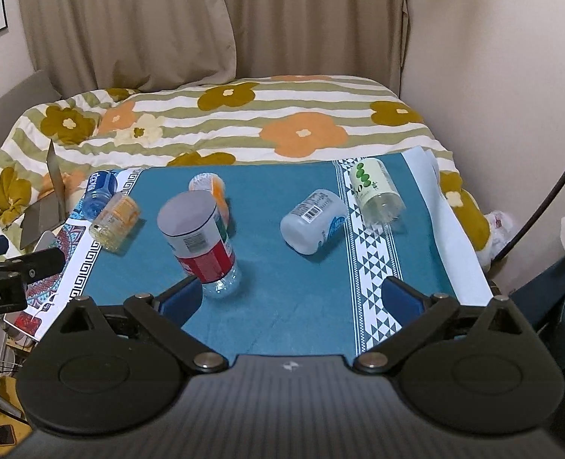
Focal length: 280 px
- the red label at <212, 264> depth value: 28.7 cm
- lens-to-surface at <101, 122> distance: 112.0 cm
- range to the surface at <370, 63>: 128.0 cm
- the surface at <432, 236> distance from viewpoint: 37.0 cm
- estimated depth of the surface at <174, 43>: 113.5 cm
